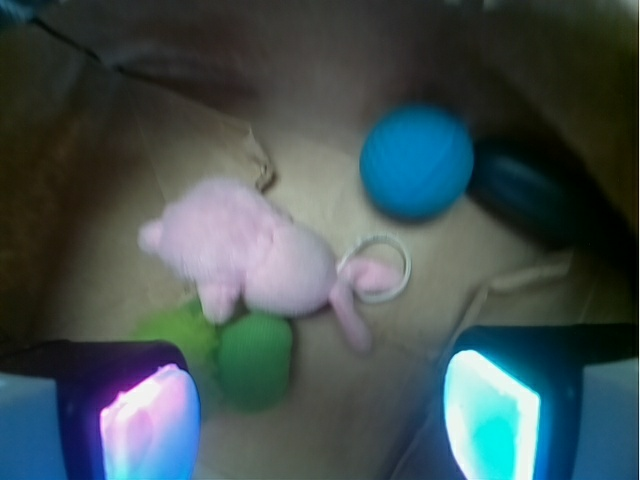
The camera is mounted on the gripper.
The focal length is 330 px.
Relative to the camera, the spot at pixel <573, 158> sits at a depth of 10.1 cm.
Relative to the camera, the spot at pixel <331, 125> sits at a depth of 14.4 cm.
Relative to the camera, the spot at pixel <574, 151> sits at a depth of 9.7 cm.
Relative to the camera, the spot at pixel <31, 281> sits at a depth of 15.6 cm.
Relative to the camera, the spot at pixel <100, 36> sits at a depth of 12.1 cm.
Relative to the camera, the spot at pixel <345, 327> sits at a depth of 12.2 cm.
